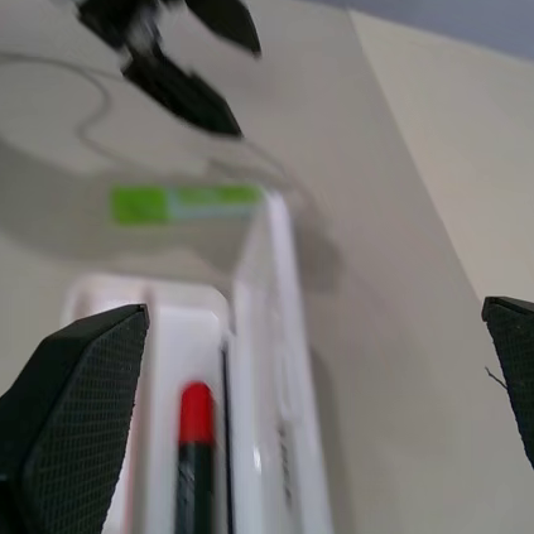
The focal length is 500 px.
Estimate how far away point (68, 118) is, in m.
0.364
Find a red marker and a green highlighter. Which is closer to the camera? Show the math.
Red marker: pixel (196, 437), depth ≈ 23.6 cm
Green highlighter: pixel (134, 203), depth ≈ 33.5 cm
Depths: 23.6 < 33.5
Closer: red marker
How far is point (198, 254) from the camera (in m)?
0.330
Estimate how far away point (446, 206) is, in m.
0.458
